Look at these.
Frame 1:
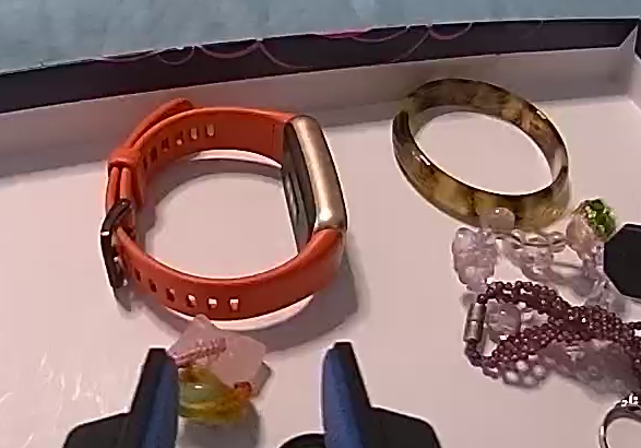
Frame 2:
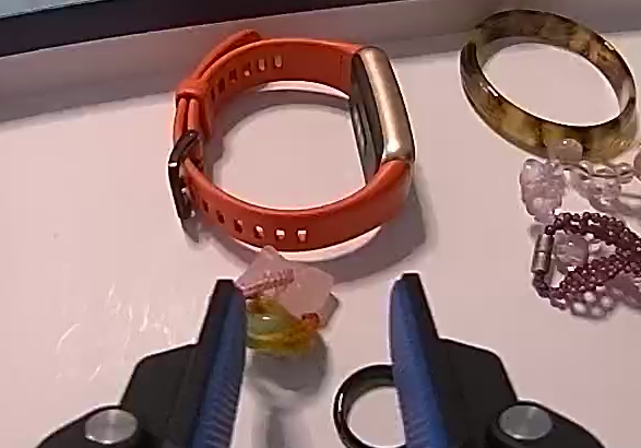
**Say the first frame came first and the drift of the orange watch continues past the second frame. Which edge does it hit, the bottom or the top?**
the top

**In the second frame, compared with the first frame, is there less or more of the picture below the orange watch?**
more

